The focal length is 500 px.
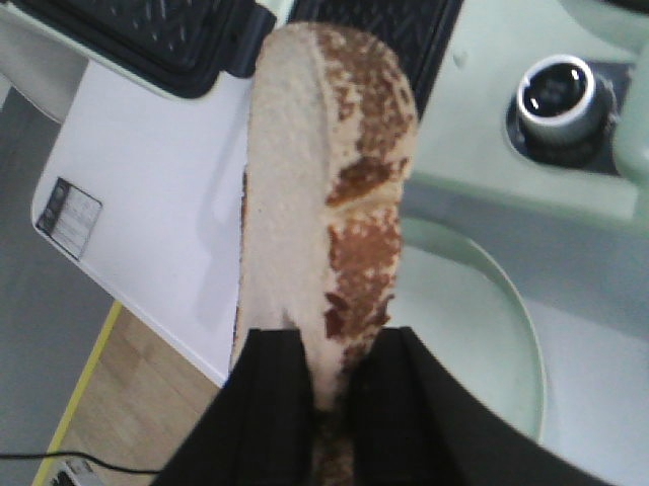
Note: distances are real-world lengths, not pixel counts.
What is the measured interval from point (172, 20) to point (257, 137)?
0.243 meters

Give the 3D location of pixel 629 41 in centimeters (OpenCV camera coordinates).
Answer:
(14.0, -8.7, 22.9)

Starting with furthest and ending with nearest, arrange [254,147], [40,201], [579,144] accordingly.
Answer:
[40,201] > [579,144] > [254,147]

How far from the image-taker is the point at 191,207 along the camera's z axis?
1.576 ft

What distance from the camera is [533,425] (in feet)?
0.809

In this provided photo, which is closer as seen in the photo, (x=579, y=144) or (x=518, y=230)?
(x=579, y=144)

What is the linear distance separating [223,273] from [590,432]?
0.955ft

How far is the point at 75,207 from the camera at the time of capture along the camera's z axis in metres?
0.608

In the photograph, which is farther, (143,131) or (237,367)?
(143,131)

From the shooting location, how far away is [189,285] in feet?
1.489

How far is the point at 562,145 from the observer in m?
0.231

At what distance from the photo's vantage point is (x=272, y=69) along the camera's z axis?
0.120 m

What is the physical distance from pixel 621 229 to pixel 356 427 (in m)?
0.175

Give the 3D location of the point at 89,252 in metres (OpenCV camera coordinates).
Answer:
(-0.260, 0.024, 0.565)

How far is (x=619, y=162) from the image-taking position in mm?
180

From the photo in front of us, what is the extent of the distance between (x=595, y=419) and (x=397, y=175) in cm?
22.1

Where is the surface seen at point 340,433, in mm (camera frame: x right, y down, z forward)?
(4, 43, 107)

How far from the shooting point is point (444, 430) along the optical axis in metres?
0.083

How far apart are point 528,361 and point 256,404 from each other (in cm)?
20.9

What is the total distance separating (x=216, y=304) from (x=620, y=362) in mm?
296

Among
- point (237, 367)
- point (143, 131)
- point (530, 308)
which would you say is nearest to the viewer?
point (237, 367)

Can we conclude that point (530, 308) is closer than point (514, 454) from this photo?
No

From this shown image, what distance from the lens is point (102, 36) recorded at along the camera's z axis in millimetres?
327
